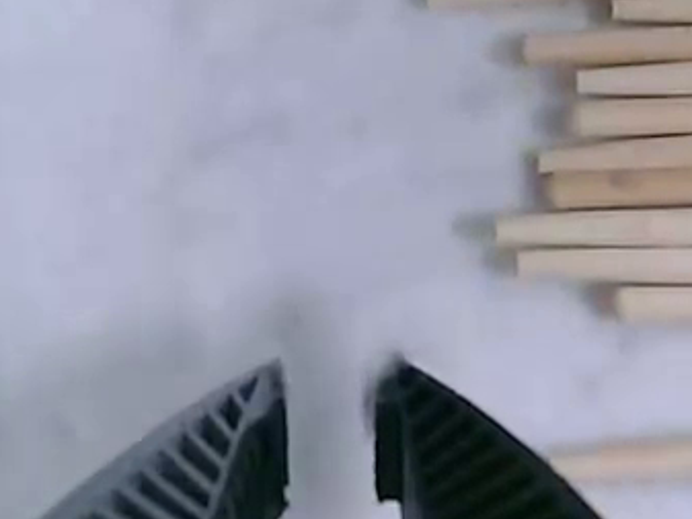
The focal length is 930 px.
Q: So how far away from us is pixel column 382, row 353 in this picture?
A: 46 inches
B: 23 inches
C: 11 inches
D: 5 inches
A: D
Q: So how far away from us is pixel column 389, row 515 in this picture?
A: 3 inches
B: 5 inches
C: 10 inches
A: B
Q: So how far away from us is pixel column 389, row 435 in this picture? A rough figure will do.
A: 5 inches
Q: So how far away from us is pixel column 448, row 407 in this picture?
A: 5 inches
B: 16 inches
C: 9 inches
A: A
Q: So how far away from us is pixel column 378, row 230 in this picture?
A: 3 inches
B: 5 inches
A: B
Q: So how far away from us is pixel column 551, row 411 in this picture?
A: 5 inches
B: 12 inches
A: A
